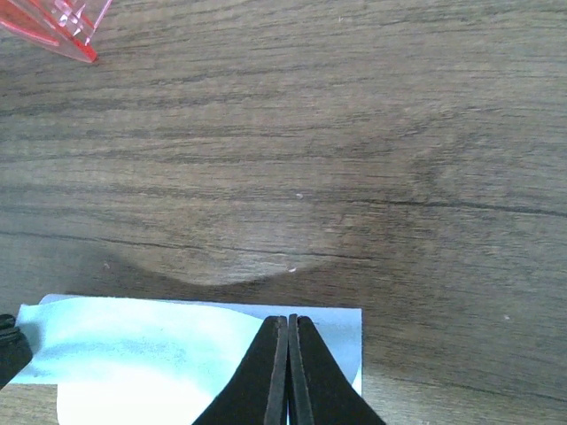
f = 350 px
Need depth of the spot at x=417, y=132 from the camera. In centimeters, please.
12.0 cm.
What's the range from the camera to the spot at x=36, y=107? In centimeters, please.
16.2 cm.
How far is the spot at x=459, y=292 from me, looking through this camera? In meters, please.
0.116 m.
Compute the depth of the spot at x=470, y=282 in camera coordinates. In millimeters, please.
115 mm.
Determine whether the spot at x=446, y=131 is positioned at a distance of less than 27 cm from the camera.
Yes.
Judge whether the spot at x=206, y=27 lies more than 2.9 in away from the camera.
Yes.
